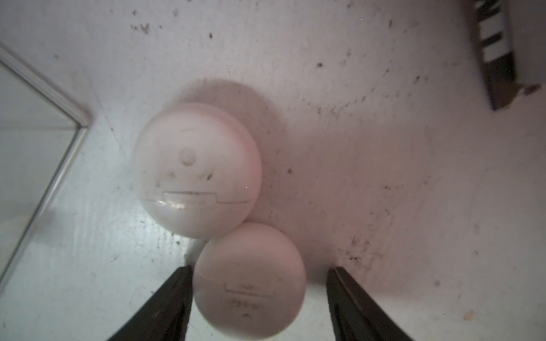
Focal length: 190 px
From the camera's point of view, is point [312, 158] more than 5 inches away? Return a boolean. false
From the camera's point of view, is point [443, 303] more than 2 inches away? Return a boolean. true
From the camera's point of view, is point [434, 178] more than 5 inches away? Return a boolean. false
